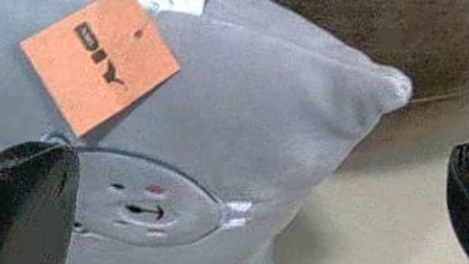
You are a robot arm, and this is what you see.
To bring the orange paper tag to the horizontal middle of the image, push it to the right.
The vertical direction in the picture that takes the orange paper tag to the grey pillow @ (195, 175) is down.
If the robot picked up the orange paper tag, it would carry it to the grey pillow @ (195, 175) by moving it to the right in the frame.
